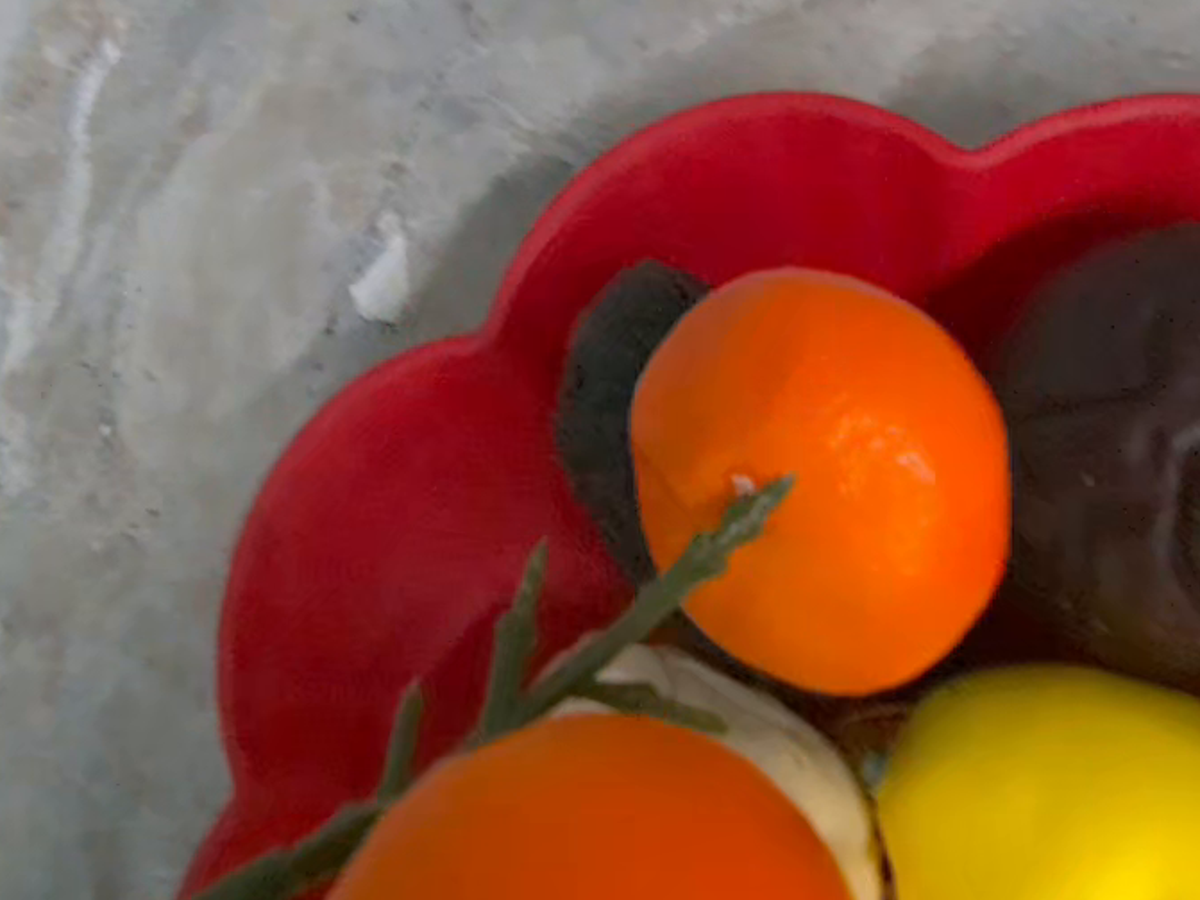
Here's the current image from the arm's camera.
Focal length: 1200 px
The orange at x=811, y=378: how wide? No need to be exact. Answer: About 0.04 meters across.
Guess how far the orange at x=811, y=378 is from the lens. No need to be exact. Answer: Depth: 0.14 meters.
